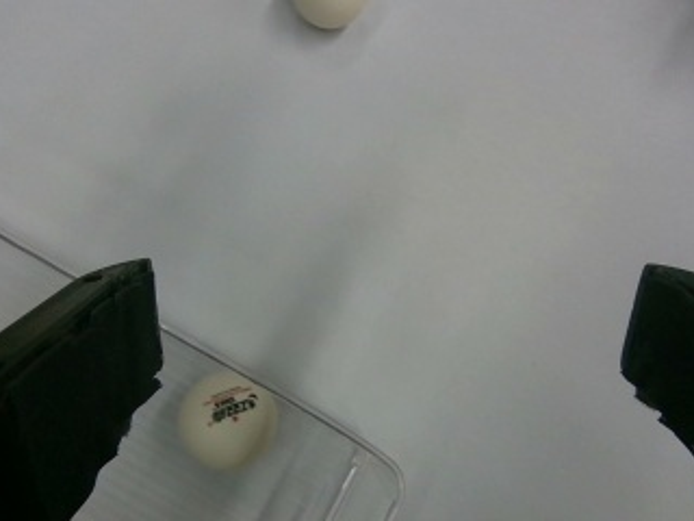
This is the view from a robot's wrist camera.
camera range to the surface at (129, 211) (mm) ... 230
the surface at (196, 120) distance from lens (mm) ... 242
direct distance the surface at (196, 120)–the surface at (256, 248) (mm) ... 74
